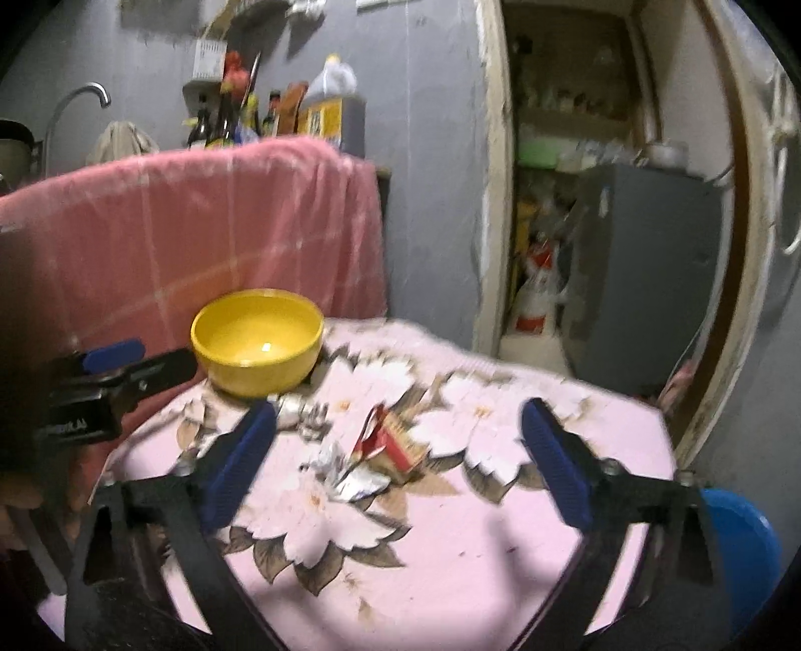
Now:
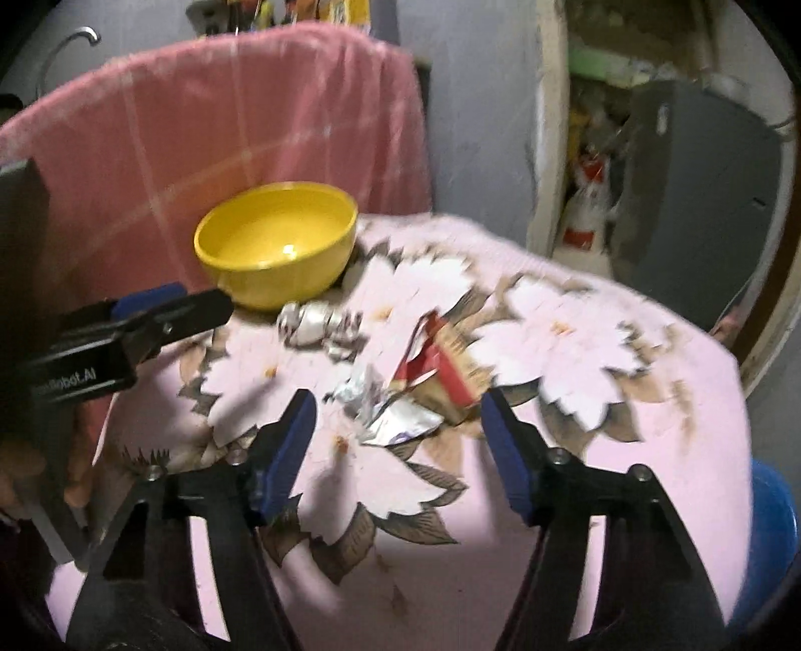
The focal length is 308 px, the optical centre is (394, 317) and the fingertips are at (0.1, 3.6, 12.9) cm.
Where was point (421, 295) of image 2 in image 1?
[374, 391]
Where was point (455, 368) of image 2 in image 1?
[398, 444]
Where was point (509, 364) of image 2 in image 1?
[441, 441]
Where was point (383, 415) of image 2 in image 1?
[346, 479]
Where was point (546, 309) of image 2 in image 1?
[471, 398]
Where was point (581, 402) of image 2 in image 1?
[498, 464]
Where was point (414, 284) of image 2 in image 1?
[368, 382]
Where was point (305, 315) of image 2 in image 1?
[283, 405]
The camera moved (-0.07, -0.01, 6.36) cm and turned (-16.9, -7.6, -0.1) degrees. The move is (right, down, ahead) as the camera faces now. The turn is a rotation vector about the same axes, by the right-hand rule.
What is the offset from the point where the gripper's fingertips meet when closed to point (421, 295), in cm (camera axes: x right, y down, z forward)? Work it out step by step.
In image 1: (374, 391)
Lens distortion: small
With the camera's turn undone = (374, 391) rotated by (16.9, 7.6, 0.1) degrees = (415, 299)
Parallax in x = 415 - 421 = -6 px, too small to triangulate
Depth by eye: about 22.3 cm
Right of the camera = (x - centre x) * depth / focal length = (421 - 394) * 22.3 / 308 = 2.0 cm
Down from the camera = (y - centre y) * depth / focal length = (295 - 317) * 22.3 / 308 = -1.6 cm
From the fingertips = (right, down, depth) - fingertips = (2.0, -1.6, 22.3) - (0.1, 3.6, 12.9) = (1.9, -5.2, 9.4) cm
Between the fingers? no
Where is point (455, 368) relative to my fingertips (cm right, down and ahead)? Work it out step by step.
In image 1: (398, 444)
Lens distortion: too large to triangulate
Depth by eye: about 15.1 cm
Right of the camera = (x - centre x) * depth / focal length = (455 - 394) * 15.1 / 308 = 3.0 cm
Down from the camera = (y - centre y) * depth / focal length = (368 - 317) * 15.1 / 308 = 2.5 cm
From the fingertips = (right, down, depth) - fingertips = (3.0, 2.5, 15.1) - (0.1, 3.6, 12.9) = (2.9, -1.1, 2.2) cm
Between the fingers? no
